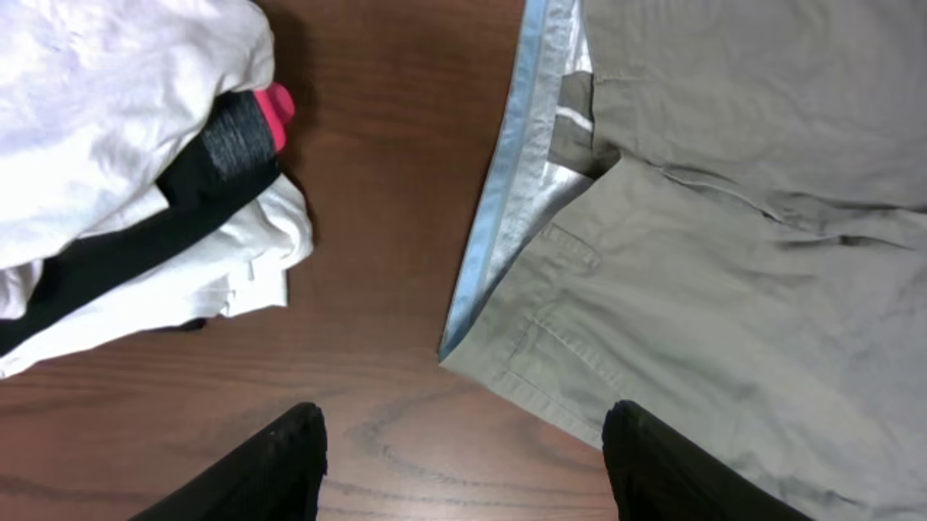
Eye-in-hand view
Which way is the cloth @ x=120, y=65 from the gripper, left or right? left
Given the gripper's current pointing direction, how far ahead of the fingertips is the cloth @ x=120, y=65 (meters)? about 0.176 meters
